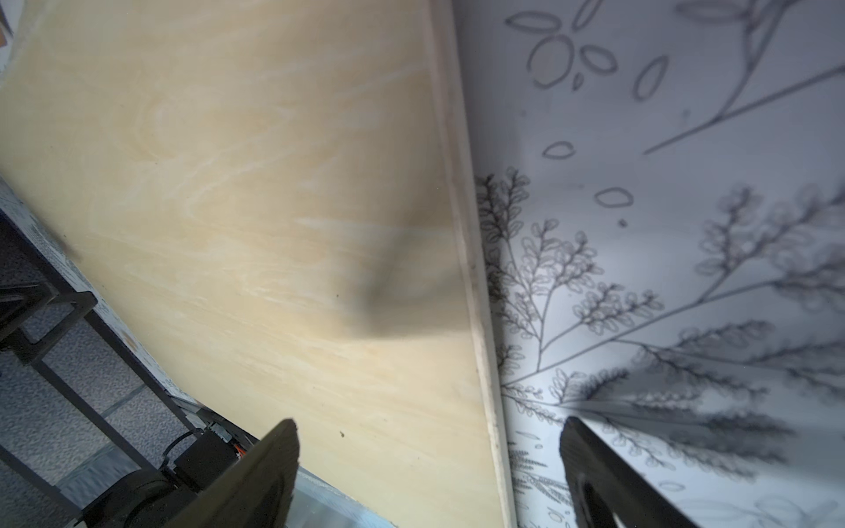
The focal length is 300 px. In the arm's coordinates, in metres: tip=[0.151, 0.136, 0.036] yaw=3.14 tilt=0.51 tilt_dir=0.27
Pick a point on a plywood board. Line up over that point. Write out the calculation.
Plywood board: at (221, 151)
Going straight down, the gripper lands at: (454, 384)
Gap right in the image ≈ -0.083 m
Gap up in the image ≈ 0.070 m
Image right, in the arm's axes = (cos(yaw), sin(yaw)) = (cos(3.14), sin(3.14)) = (-1.000, 0.002)
Image up, in the arm's axes = (-sin(yaw), cos(yaw)) = (-0.002, -1.000)
Move = gap right * image right + gap up * image up = -0.083 * (-1.000, 0.002) + 0.070 * (-0.002, -1.000) = (0.083, -0.070) m
Goal = tip + move = (0.151, 0.136) + (0.083, -0.070) = (0.234, 0.066) m
Distance to move = sqrt(0.083^2 + (-0.070)^2) = 0.109 m
Lined up to begin with (within 0.02 m)? 0.109 >= 0.02, so no
